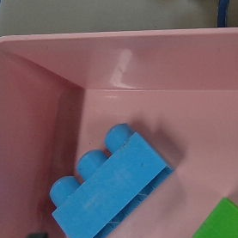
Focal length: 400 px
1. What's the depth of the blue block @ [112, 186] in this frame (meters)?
0.311
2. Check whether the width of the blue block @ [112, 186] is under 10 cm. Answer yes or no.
Yes.
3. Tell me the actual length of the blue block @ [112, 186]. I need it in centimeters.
9.5
